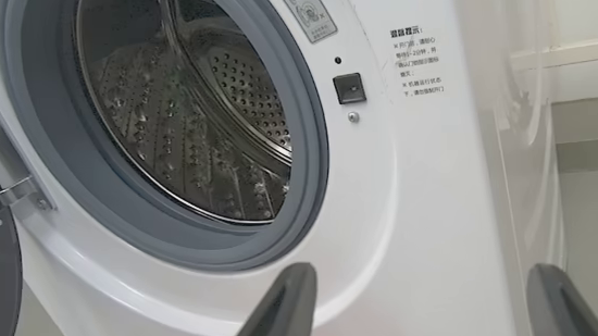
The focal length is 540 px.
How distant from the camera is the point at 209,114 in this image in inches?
30.14

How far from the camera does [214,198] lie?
2.108ft

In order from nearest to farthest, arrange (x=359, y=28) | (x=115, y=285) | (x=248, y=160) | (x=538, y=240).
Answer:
1. (x=359, y=28)
2. (x=538, y=240)
3. (x=115, y=285)
4. (x=248, y=160)

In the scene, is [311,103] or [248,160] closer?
[311,103]

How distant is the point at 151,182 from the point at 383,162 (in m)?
0.312

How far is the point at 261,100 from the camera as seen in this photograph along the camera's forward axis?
0.766 m

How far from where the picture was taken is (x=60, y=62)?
0.541 meters

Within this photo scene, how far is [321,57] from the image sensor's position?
1.240 ft

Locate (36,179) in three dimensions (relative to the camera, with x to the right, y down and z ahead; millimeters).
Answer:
(-255, 13, 579)

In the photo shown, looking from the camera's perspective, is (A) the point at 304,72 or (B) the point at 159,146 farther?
(B) the point at 159,146

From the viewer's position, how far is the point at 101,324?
0.641 m

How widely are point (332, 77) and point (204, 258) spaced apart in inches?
9.68

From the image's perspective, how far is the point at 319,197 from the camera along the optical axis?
0.442 meters

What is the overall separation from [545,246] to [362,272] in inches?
8.88

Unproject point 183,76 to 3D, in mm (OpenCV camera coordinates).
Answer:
(-151, -121, 758)

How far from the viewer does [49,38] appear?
520 mm

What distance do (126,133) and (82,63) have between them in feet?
0.307

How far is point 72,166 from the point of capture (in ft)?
1.825

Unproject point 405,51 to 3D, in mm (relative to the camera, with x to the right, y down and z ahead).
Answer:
(66, -72, 329)

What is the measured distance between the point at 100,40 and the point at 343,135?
0.323 m

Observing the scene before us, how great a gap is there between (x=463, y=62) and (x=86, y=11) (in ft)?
1.248

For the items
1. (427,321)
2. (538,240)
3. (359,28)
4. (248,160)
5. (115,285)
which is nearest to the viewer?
(359,28)

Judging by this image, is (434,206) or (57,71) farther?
(57,71)
